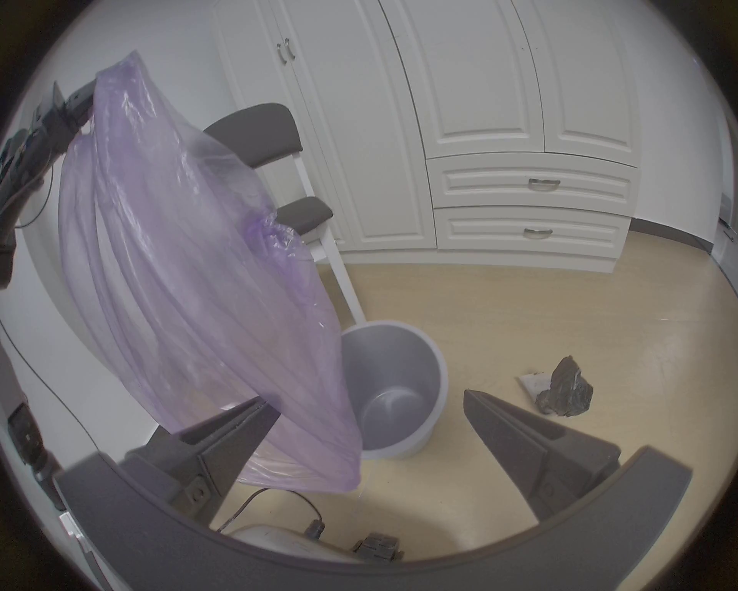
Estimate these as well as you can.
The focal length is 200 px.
1. Looking at this photo, would you say the surface at [377, 218] is nearer to the camera than the surface at [470, 333]?
No.
2. Please report the distance between the lens and the surface at [408, 446]. Give it in cm.
Roughly 19.7cm.
3. Work out how much farther the surface at [375, 159] lies from the camera than the surface at [409, 353] does. Give it in cm.
Roughly 29.6cm.
4. From the camera, how far is the surface at [316, 163]? Give it in cm.
Roughly 74.6cm.
5. How far does the surface at [488, 405] lie from the point of view of this shot? Give it in cm.
Roughly 7.1cm.
6. What's the 3D distance the surface at [375, 159] to the surface at [377, 218]? Give it in cm.
Roughly 24.7cm.
